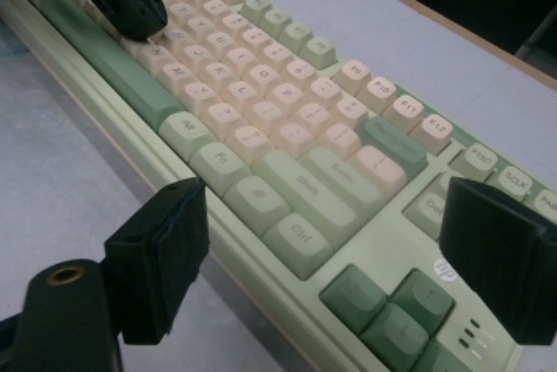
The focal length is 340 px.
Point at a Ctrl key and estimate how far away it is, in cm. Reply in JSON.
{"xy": [298, 244], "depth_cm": 12.6}
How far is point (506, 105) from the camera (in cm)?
30.1
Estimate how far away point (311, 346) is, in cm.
11.7
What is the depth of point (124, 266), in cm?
6.5
